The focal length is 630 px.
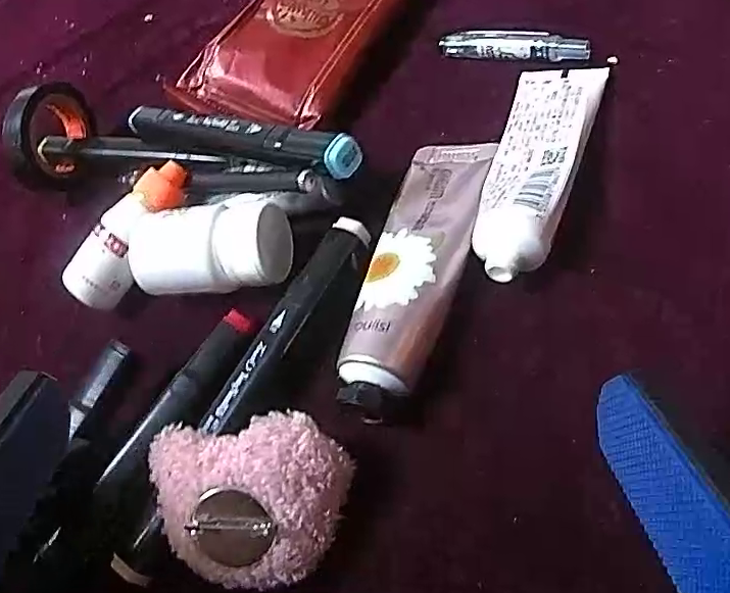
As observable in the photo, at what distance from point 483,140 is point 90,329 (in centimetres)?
18.5

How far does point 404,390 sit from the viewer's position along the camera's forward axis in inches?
7.10

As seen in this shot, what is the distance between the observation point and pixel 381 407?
179 mm

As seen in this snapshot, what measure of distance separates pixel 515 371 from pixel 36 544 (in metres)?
0.166

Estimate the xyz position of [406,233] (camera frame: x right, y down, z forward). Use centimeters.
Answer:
(1.4, -2.1, 21.0)

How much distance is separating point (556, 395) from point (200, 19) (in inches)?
13.34

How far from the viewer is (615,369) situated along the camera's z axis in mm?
169

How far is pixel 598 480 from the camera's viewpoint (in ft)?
0.509

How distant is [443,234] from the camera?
8.02 inches

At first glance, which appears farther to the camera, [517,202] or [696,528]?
[517,202]

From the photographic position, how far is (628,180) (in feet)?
0.650

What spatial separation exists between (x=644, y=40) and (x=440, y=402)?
0.169 metres

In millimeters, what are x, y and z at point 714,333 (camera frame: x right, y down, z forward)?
(100, 14, 161)

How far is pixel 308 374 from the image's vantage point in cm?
20.8

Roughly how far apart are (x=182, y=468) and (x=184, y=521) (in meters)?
0.016

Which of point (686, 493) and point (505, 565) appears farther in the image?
point (505, 565)

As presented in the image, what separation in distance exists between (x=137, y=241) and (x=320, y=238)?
0.072 meters

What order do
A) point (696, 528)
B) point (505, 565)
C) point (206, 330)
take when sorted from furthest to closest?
point (206, 330), point (505, 565), point (696, 528)

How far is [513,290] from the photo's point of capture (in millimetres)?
195

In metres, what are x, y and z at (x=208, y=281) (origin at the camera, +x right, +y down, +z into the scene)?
(-0.057, -0.005, 0.225)

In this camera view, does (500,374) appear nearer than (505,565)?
No

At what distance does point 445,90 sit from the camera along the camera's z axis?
0.838 feet

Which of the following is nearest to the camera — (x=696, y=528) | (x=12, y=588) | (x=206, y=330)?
(x=696, y=528)
